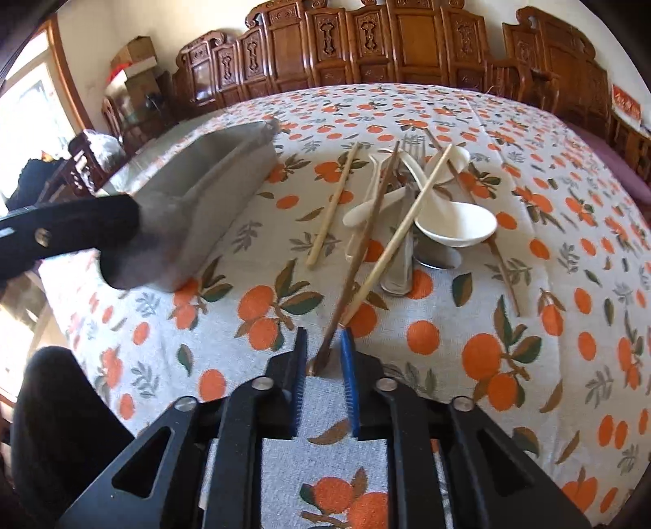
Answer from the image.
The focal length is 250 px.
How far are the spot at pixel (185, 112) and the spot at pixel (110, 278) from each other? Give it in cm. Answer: 210.4cm
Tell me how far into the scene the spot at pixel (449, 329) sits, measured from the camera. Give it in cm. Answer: 12.2cm
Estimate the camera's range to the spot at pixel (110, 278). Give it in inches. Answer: 2.9in
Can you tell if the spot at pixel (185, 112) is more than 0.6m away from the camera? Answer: yes
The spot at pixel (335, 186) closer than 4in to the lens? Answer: no
